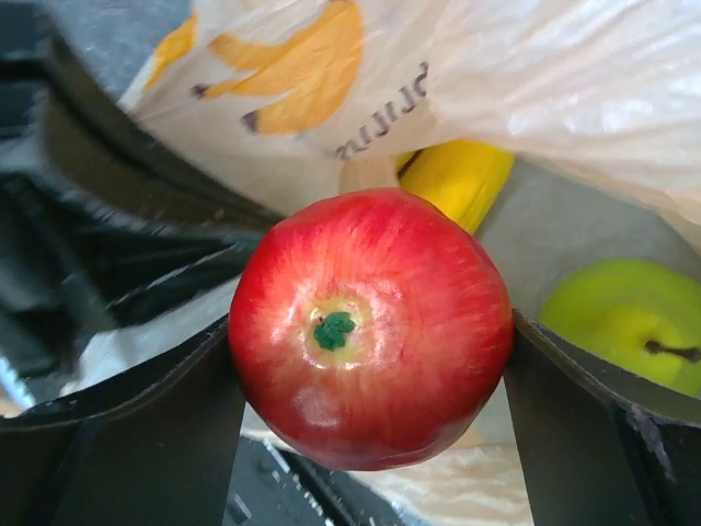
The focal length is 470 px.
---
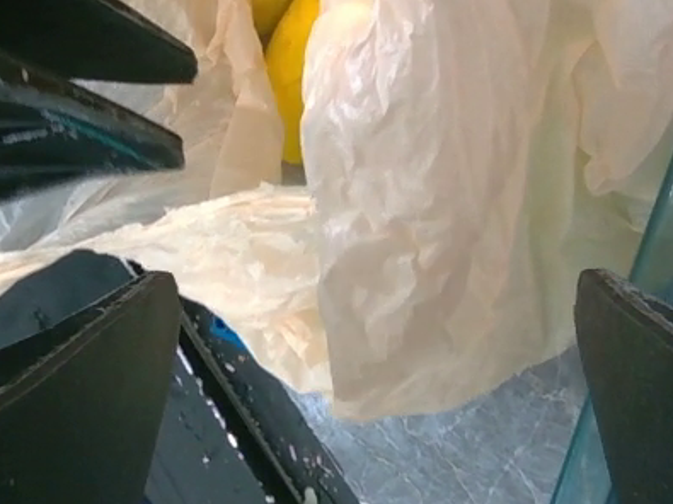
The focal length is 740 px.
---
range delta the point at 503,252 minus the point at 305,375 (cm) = -2.8
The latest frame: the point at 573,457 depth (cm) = 19.5
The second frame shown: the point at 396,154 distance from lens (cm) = 15.8
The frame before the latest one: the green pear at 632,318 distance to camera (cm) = 16.4
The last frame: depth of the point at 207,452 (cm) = 35.6
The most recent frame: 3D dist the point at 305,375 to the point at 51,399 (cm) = 11.6
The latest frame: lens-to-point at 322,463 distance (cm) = 33.4
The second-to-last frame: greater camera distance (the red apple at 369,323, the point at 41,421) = red apple at 369,323
